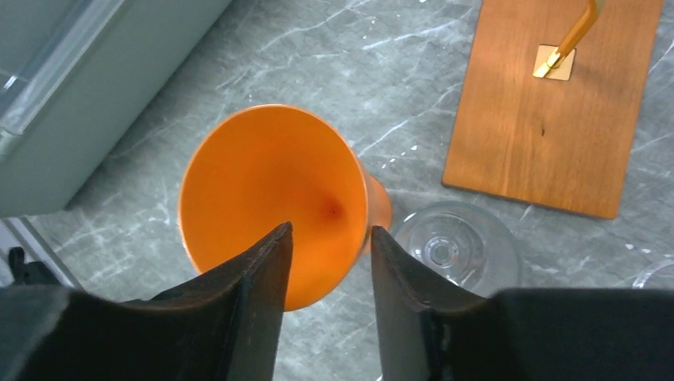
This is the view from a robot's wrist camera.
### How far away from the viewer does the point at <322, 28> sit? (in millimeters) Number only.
320

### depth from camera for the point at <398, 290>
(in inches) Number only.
3.1

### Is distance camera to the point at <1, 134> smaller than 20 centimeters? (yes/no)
No.

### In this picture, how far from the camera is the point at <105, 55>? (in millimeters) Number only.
263

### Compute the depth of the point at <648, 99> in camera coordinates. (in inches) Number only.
10.1

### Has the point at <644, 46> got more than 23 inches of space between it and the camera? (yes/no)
No.

